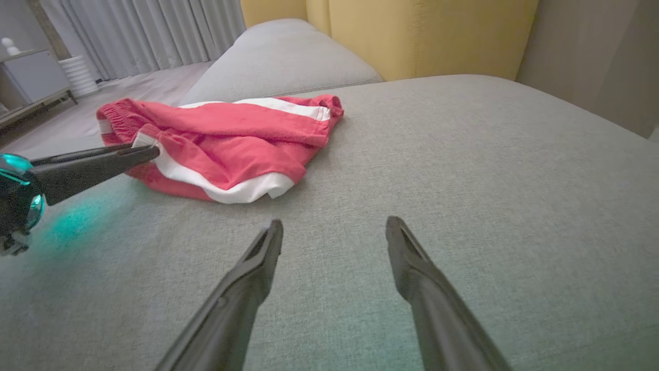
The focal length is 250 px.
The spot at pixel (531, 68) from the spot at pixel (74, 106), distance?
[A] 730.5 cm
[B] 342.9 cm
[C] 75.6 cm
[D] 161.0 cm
[B]
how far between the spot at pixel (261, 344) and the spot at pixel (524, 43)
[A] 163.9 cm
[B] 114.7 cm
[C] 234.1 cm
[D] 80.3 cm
[D]
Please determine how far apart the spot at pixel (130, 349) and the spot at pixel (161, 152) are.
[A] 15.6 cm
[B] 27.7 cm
[A]
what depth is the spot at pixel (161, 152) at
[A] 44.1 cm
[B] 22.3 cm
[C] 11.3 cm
[B]
